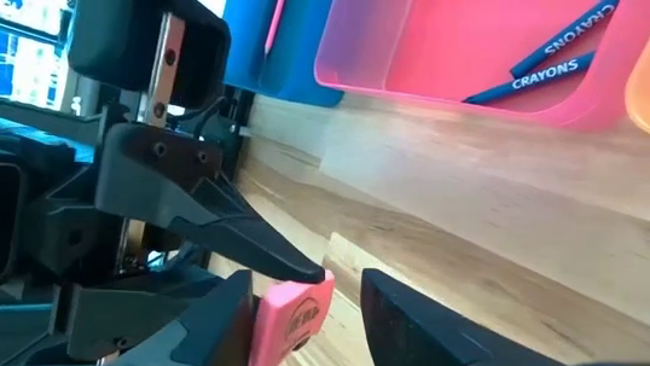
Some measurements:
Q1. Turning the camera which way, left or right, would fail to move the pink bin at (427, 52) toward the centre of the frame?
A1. Left

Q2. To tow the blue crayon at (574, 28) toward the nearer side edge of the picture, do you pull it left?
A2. No

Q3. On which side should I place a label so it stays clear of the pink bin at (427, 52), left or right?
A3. Left

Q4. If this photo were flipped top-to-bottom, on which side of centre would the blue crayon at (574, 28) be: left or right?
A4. Right

